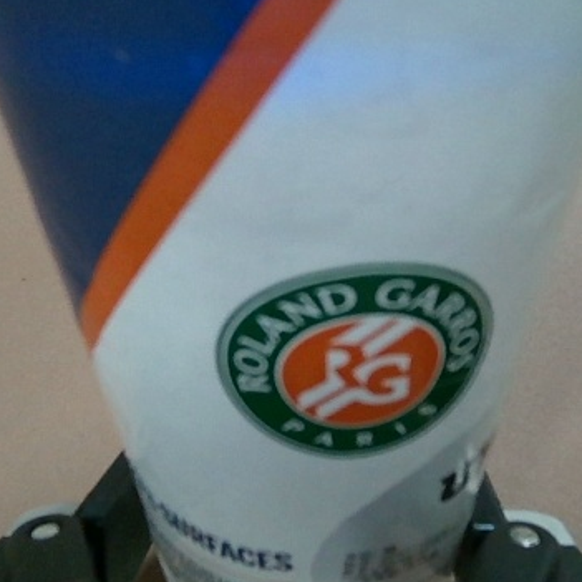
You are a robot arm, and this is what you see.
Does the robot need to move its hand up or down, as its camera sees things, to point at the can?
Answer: up
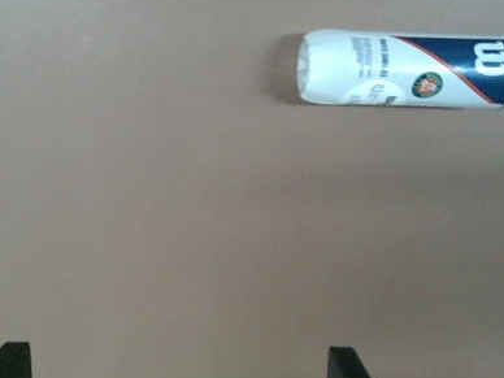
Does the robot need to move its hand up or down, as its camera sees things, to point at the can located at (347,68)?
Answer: up
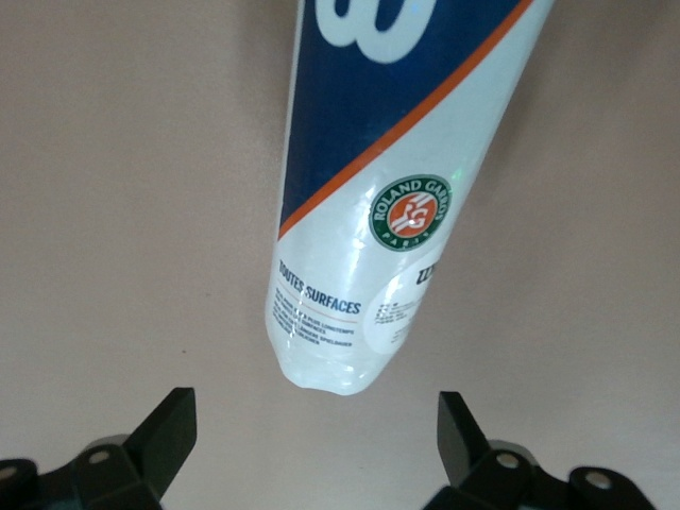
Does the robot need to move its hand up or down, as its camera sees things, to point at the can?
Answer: up
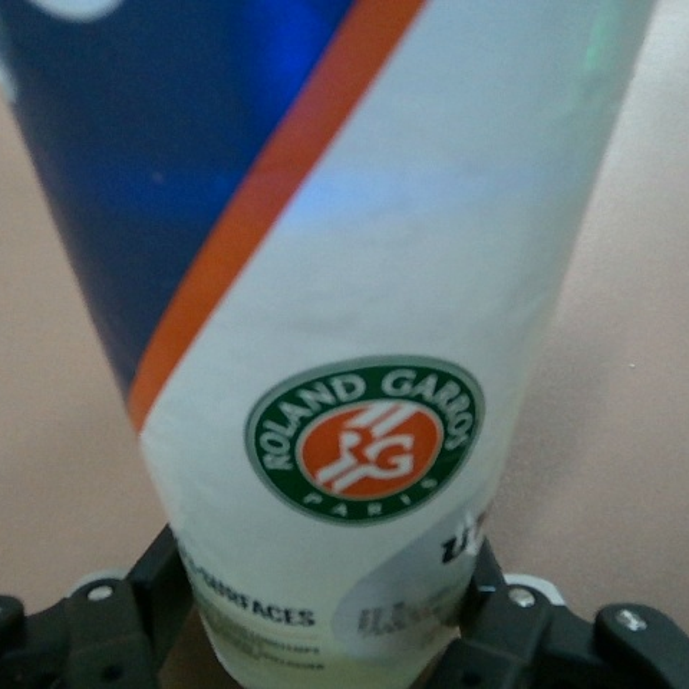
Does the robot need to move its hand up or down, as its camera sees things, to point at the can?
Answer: up
